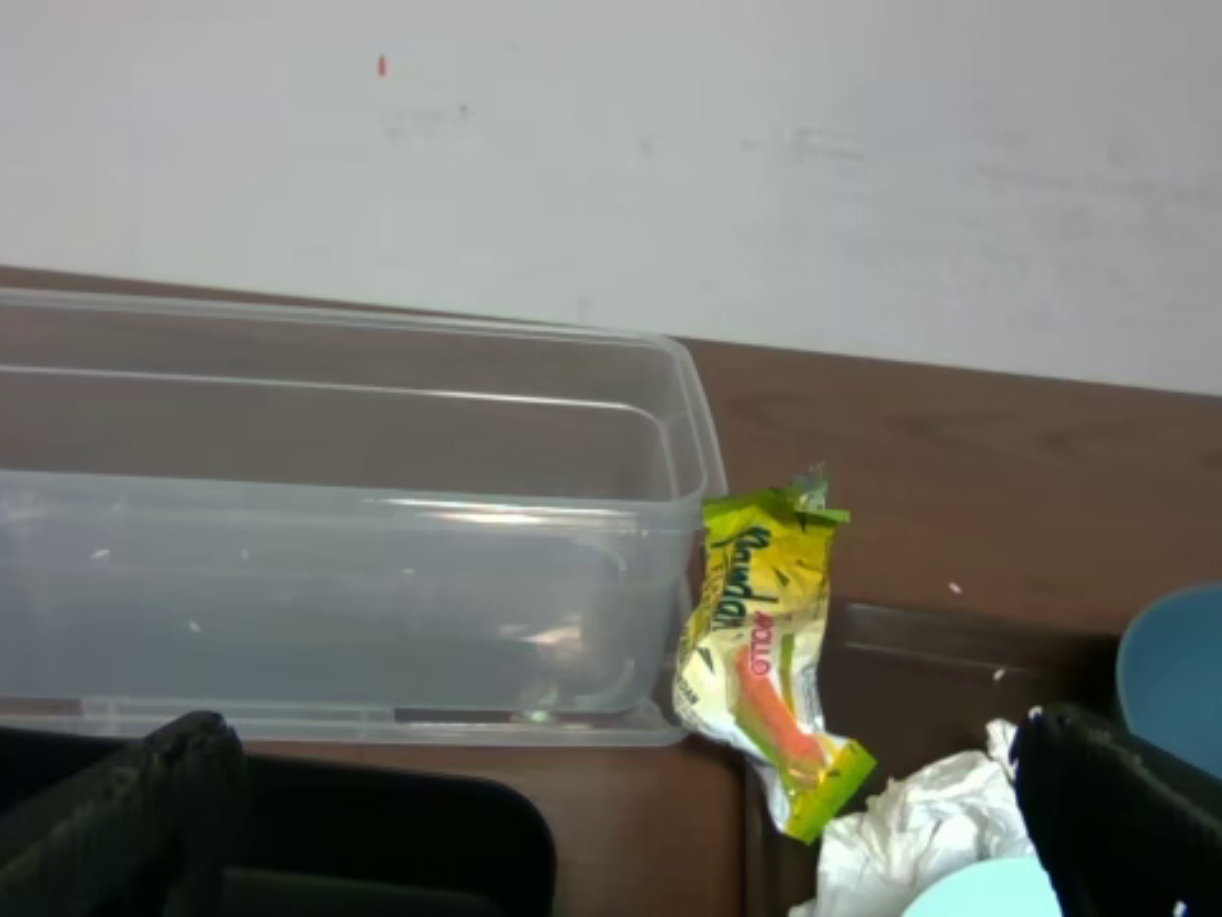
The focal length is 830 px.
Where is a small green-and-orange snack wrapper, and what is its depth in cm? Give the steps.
Position in the image: (752, 640)
Opposite edges: (748, 495), (783, 832)
Apparent span = sqrt((783 - 748)^2 + (832 - 495)^2) = 339 px
Physical span ≈ 10.6 cm
Distance from the camera = focal length * physical span / apparent span = 830 * 10.6 / 339 = 26.0 cm
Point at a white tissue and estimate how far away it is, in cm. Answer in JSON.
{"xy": [943, 824], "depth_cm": 23.8}
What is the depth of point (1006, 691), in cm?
33.4
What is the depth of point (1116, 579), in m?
0.41
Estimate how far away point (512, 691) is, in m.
0.30
